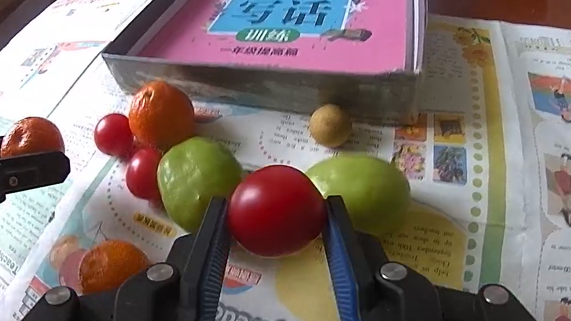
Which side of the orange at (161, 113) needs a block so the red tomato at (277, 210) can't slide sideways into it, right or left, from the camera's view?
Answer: right
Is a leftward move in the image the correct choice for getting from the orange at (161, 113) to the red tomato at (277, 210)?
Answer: no
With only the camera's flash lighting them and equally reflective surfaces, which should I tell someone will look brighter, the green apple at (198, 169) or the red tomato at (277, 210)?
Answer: the red tomato
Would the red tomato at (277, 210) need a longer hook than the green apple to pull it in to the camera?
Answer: no
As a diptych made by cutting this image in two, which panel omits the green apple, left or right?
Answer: right
